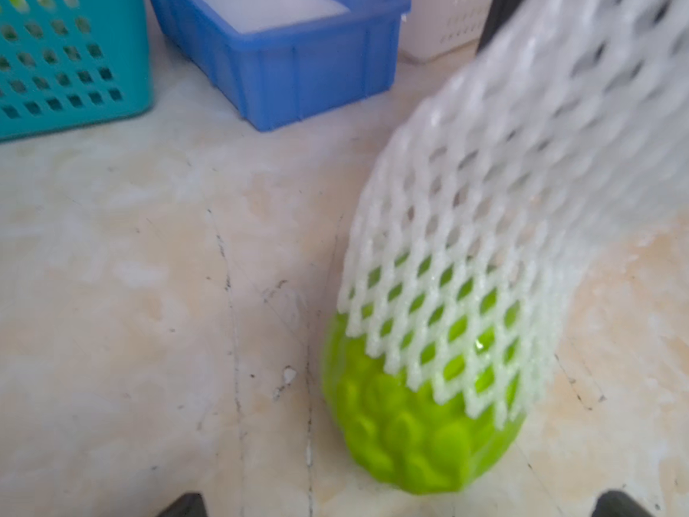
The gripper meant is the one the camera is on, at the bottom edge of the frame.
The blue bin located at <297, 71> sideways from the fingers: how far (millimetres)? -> 65 mm to the left
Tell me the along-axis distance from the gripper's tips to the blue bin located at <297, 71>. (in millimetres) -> 222 mm
